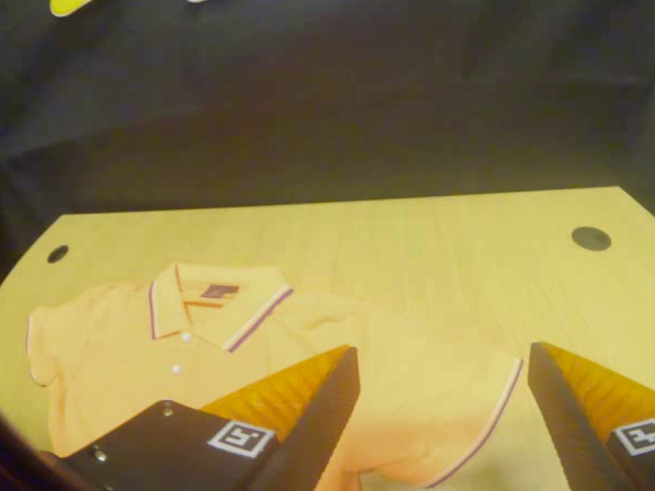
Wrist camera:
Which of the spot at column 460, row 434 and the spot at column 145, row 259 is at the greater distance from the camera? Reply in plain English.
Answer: Of the spot at column 460, row 434 and the spot at column 145, row 259, the one farther from the camera is the spot at column 145, row 259.
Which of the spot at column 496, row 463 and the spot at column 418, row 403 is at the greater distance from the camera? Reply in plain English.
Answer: Of the spot at column 496, row 463 and the spot at column 418, row 403, the one farther from the camera is the spot at column 418, row 403.
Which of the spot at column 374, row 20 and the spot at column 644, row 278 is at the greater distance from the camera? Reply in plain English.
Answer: Of the spot at column 374, row 20 and the spot at column 644, row 278, the one farther from the camera is the spot at column 374, row 20.
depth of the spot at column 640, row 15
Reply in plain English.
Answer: The distance from the camera to the spot at column 640, row 15 is 215 mm.
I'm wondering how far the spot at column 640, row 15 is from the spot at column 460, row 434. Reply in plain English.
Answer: As the crow flies, the spot at column 460, row 434 to the spot at column 640, row 15 is 574 mm.
